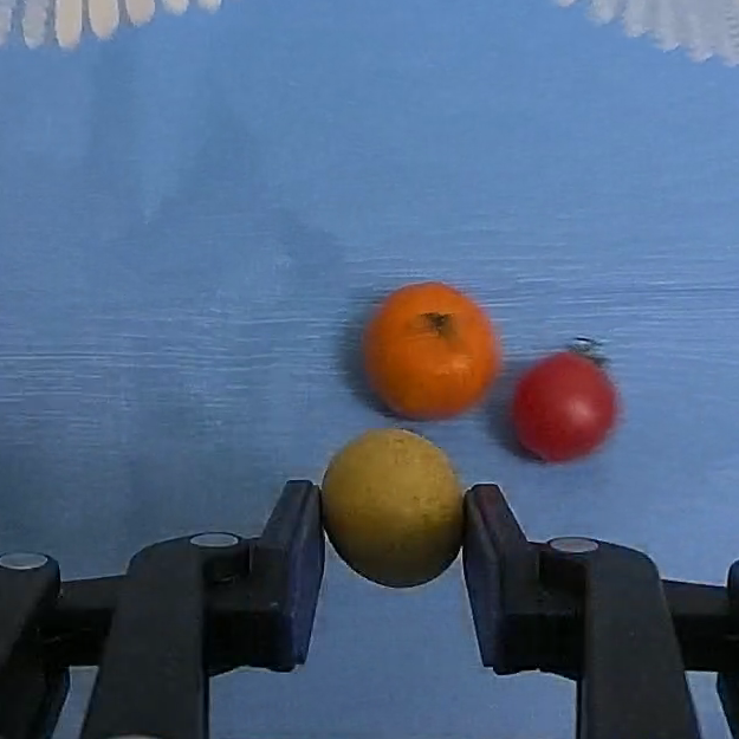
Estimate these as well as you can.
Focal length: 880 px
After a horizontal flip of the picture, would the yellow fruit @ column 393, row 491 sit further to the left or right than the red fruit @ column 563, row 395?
right
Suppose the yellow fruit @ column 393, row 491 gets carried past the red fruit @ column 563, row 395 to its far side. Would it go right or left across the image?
right
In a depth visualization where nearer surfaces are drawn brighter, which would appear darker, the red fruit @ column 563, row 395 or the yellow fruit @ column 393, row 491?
the red fruit
